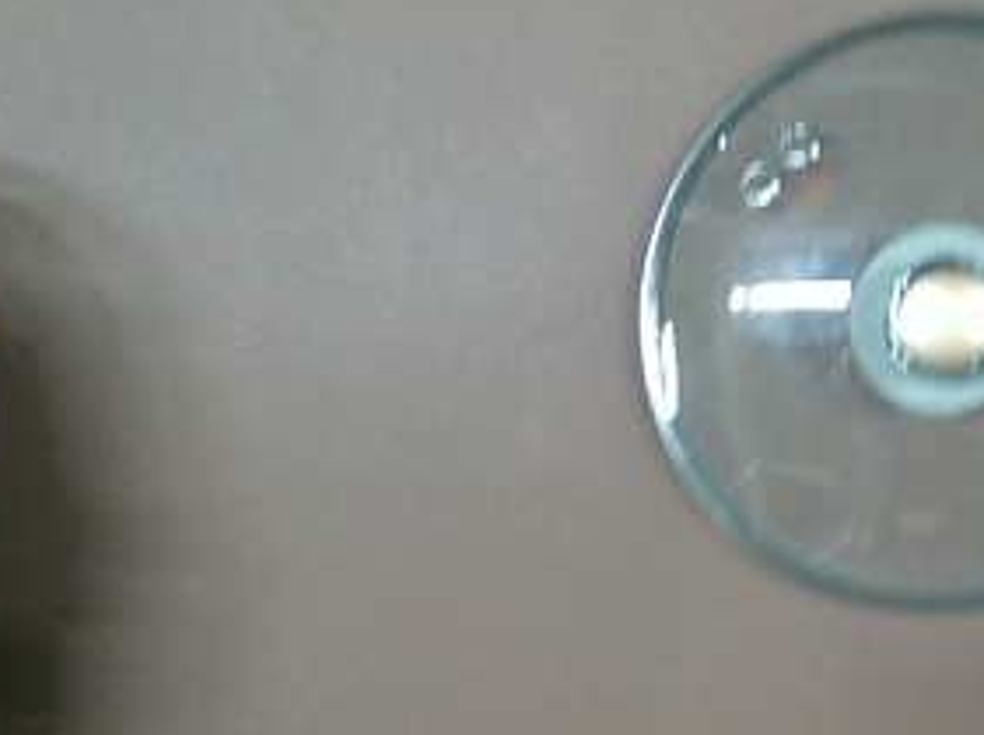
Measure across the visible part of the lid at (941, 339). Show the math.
True span ≈ 23.7 cm
Edge pixels: (941, 15), (941, 603)
Span in the image = 603 − 15 = 588 px
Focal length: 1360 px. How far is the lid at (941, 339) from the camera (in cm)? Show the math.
Distance from the camera = focal length × true span / span in the image = 1360 × 23.7 / 588 = 54.8 cm
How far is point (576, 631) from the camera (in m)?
0.588
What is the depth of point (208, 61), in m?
0.558
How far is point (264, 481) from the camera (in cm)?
58.8
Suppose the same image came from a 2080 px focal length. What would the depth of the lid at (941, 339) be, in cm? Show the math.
Distance from the camera = focal length × true span / span in the image = 2080 × 23.7 / 588 = 83.8 cm
